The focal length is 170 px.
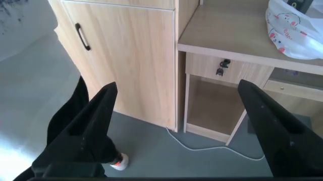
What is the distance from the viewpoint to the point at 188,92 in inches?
29.73

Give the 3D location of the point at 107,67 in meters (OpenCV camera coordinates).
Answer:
(-0.253, -0.126, 0.753)

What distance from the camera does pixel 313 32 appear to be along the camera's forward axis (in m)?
0.403

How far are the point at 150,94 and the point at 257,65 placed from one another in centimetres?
46.5

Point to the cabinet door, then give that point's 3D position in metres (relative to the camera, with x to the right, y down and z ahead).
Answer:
[131,60], at (-0.128, -0.141, 0.670)

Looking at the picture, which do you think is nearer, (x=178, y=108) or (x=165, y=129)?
(x=178, y=108)

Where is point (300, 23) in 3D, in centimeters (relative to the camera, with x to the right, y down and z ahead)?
(35.7, -18.9, 42.8)

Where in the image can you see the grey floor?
[30, 75]

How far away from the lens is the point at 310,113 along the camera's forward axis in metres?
1.038

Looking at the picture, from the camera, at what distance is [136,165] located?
93.6cm

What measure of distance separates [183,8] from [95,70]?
0.508 m

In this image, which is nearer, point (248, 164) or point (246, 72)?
point (246, 72)

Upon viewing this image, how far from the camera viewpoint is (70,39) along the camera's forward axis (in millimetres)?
697

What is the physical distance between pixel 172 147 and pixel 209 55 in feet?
2.118

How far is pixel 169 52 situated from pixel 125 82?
12.13 inches

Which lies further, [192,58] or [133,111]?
[133,111]

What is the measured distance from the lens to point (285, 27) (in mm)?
462

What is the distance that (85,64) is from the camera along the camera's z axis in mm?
790

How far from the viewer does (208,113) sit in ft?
3.256
